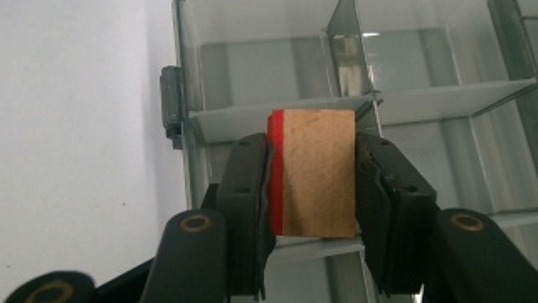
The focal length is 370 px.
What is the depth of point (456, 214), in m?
0.069
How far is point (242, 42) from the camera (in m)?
0.170
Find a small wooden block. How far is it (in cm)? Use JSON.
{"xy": [311, 135], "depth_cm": 8.6}
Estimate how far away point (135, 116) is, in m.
0.159
